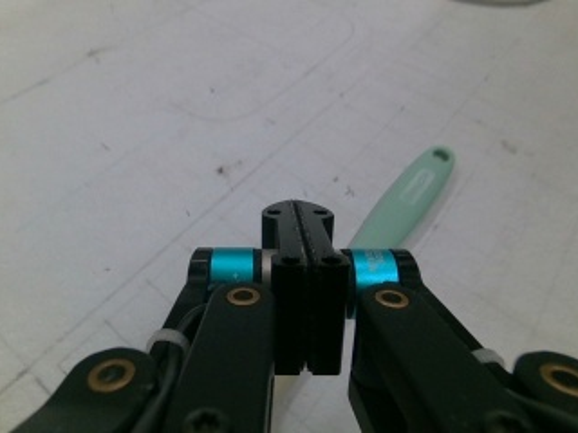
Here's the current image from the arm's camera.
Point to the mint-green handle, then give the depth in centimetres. column 405, row 192, 18.1 cm
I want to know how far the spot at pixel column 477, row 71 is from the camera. 25.2 cm
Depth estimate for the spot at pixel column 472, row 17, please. 29.3 cm
